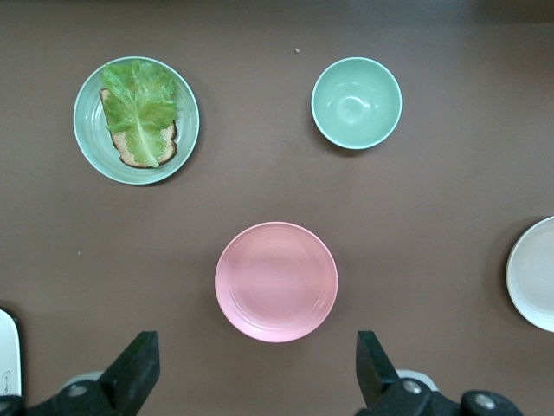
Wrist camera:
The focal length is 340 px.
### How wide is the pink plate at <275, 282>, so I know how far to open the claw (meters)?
0.200 meters

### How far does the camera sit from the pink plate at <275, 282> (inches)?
22.2 inches

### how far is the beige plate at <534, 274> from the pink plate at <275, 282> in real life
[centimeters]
42.5 centimeters

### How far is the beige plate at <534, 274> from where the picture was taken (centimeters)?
54.5 centimeters

